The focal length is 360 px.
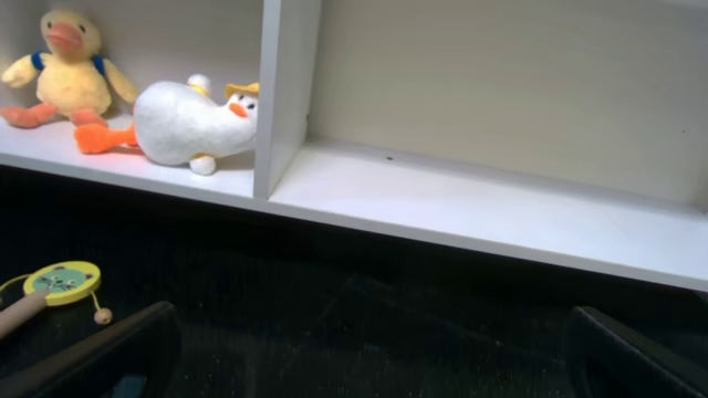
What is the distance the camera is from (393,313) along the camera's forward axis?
13.40 inches

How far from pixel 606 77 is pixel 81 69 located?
1.985 ft

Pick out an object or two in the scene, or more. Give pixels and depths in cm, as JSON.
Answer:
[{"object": "small green rattle drum", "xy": [50, 290], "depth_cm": 28.4}, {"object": "yellow plush duck", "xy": [61, 64], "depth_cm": 37.4}, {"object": "white plush duck", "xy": [195, 122], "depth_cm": 31.3}]

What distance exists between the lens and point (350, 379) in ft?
0.895

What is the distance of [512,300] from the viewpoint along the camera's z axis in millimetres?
386

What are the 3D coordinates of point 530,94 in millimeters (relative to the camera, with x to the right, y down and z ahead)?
(225, -136, 455)

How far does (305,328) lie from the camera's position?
308mm

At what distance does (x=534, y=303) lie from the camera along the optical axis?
386mm

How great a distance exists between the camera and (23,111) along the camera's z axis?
367mm

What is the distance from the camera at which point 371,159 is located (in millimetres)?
448

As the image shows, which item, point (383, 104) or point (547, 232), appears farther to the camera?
point (383, 104)

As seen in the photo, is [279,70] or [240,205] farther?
[240,205]

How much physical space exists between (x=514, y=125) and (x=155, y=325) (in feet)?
1.599

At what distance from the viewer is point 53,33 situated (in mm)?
359

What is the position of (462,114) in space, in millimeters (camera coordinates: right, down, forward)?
(144, -114, 470)

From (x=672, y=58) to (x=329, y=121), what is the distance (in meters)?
0.421

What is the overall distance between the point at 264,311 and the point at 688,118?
56.4 cm
